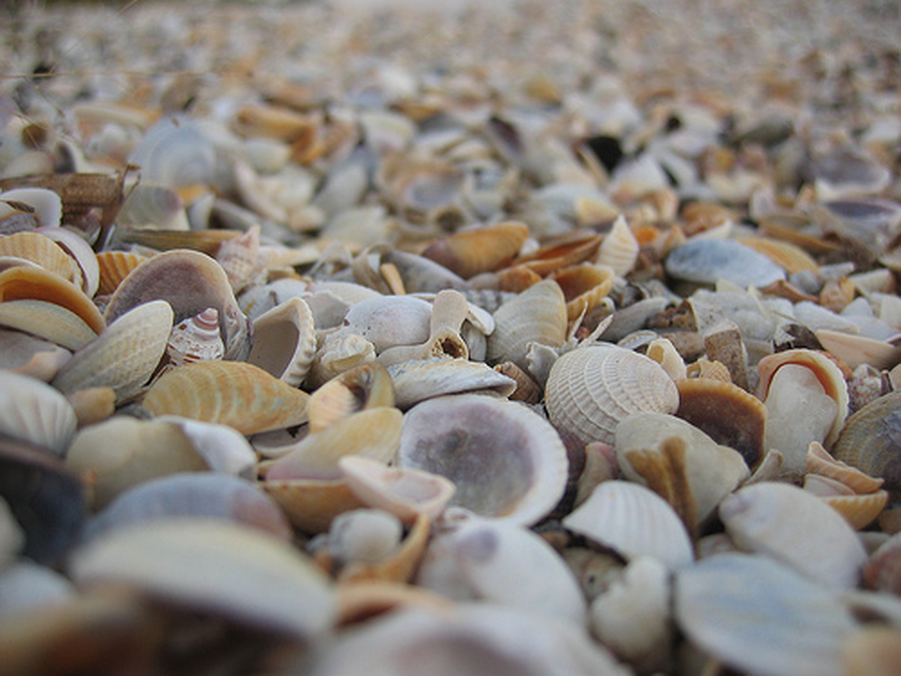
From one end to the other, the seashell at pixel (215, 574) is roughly 0.9 inches.
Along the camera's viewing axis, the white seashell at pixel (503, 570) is 4.0 inches out.
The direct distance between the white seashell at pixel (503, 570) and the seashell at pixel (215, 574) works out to 1.4 inches.
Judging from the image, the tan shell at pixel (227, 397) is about 0.9 inches long.
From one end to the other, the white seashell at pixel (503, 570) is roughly 0.8 inches.
